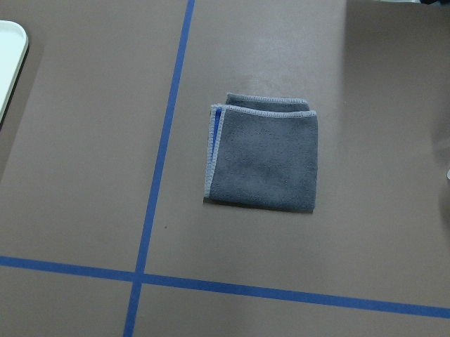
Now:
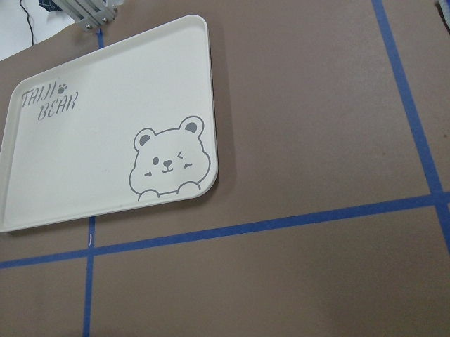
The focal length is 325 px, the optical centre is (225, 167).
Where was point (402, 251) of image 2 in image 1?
[93, 314]
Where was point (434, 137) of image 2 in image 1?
[157, 225]
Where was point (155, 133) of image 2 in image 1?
out of view
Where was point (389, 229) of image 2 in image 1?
[92, 292]
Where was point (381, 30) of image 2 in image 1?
[164, 116]
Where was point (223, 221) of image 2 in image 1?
out of view
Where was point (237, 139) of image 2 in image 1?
[6, 167]
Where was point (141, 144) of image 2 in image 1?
out of view
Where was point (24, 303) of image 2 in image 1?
out of view
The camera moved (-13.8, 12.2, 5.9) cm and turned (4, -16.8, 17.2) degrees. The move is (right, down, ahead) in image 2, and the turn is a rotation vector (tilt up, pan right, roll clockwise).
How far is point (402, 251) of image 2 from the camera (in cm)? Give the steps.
Match in image 1: (93, 314)
Lens distortion: small
Corrected for the turn = (93, 314) rotated by (-4, 16.8, -17.2) degrees = (241, 352)
Disparity in x = 241 - 402 = -161 px
Pixels from centre = 241 - 225 = 16 px
Depth = (focal length * move right - pixels from centre * move ahead) / disparity = (325 * (-13.8) - 16 * 5.9) / (-161) = (-4485 - 94.4) / (-161) = -4579.4 / (-161) = 28.4 cm
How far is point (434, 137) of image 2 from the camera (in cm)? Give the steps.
Match in image 1: (157, 225)
Lens distortion: small
Corrected for the turn = (157, 225) rotated by (-4, 16.8, -17.2) degrees = (275, 251)
Disparity in x = 275 - 434 = -159 px
Pixels from centre = 275 - 225 = 50 px
Depth = (focal length * move right - pixels from centre * move ahead) / disparity = (325 * (-13.8) - 50 * 5.9) / (-159) = (-4485 - 295) / (-159) = -4780 / (-159) = 30.1 cm
